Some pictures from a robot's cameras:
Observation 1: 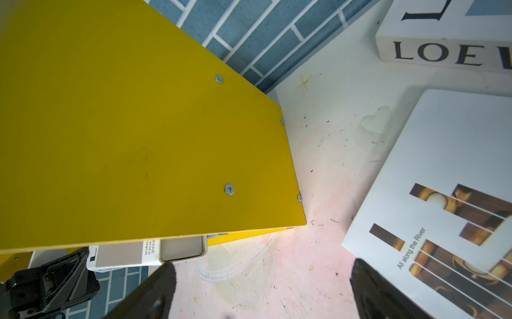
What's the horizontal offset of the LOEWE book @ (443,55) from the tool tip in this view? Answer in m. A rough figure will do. 0.18 m right.
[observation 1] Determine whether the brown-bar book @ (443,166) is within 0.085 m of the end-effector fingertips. No.
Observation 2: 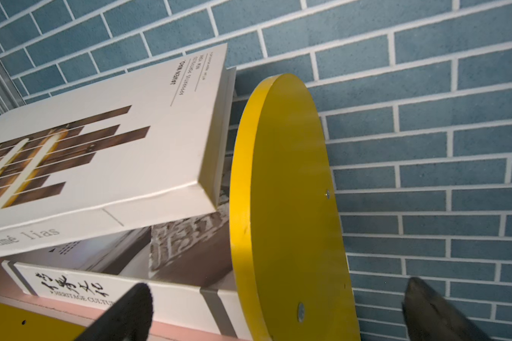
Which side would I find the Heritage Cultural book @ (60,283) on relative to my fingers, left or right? Left.
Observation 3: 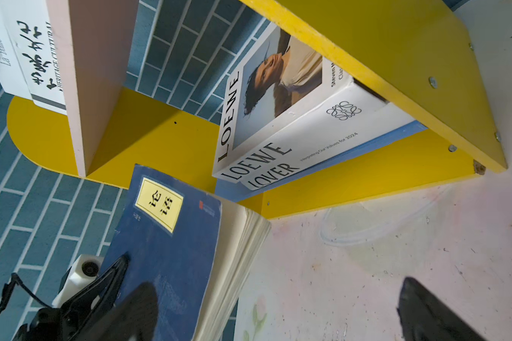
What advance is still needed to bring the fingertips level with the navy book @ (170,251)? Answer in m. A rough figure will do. 0.09 m.
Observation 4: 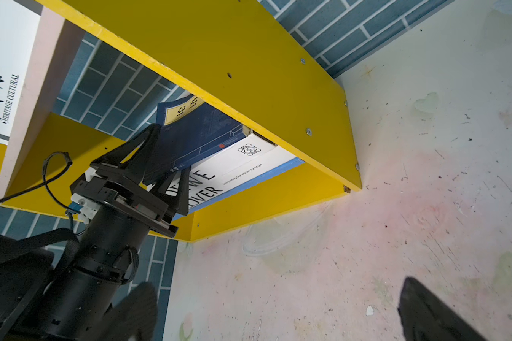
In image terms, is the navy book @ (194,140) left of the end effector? Yes.
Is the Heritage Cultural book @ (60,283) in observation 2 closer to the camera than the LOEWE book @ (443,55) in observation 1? No.
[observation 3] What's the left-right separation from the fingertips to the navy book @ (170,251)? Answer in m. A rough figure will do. 0.08 m left.
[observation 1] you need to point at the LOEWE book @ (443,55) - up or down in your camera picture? Up.
